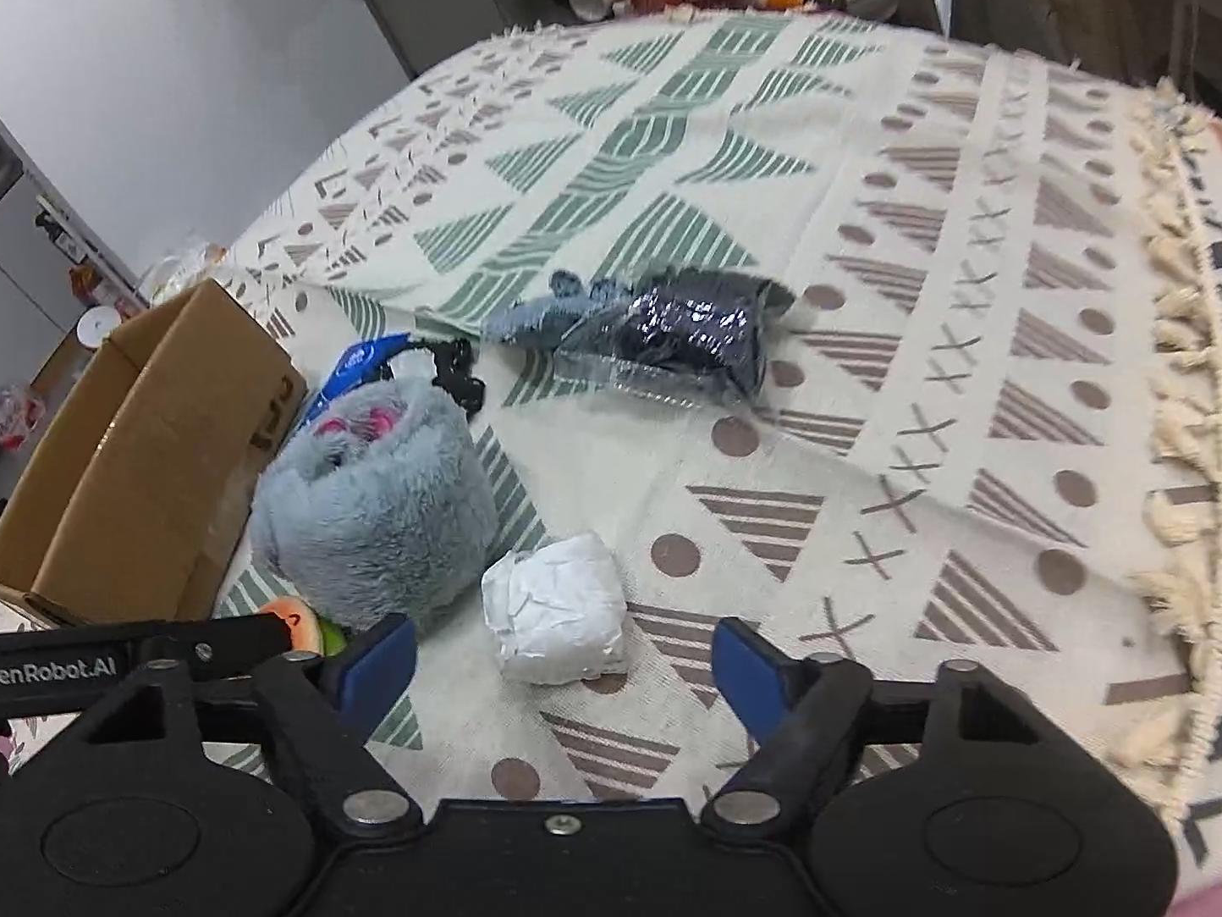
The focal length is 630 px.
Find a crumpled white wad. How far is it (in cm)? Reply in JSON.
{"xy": [558, 605], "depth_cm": 18.6}
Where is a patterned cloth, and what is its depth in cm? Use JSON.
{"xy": [925, 337], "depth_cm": 22.0}
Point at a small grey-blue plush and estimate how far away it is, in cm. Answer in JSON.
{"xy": [545, 312], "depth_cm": 24.3}
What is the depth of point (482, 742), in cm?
19.7
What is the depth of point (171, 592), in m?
0.264
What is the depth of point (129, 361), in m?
0.380
